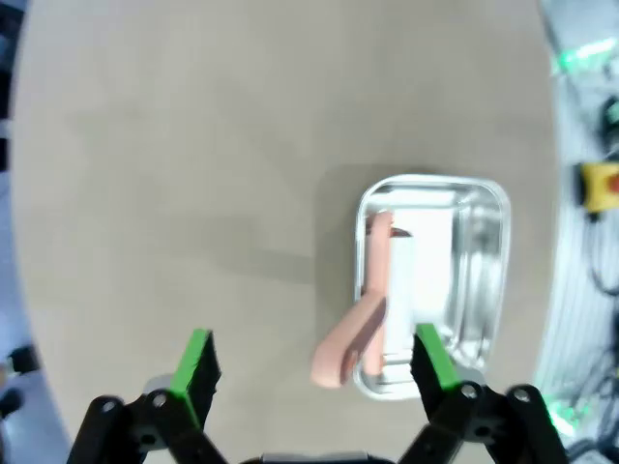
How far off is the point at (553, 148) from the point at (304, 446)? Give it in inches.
About 16.8 in apart.
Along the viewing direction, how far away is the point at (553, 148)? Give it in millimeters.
I'd say 309 mm.
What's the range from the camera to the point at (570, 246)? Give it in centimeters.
Somewhere near 48.5 cm.
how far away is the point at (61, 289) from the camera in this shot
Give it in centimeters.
The point at (61, 289) sits about 29.8 cm away.
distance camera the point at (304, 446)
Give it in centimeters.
The point at (304, 446) sits about 34.1 cm away.
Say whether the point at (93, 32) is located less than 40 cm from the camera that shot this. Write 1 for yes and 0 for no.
1
